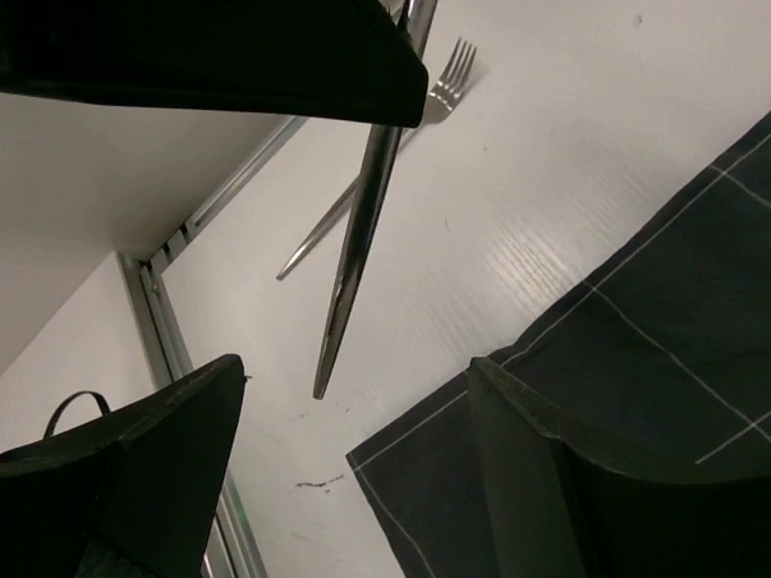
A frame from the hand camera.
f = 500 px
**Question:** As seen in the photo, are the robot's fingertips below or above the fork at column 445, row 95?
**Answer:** The robot's fingertips appear below the fork at column 445, row 95 in the photo.

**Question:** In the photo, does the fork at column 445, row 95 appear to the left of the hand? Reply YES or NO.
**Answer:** NO

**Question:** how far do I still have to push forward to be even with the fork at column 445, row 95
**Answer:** 10.6 inches ahead.

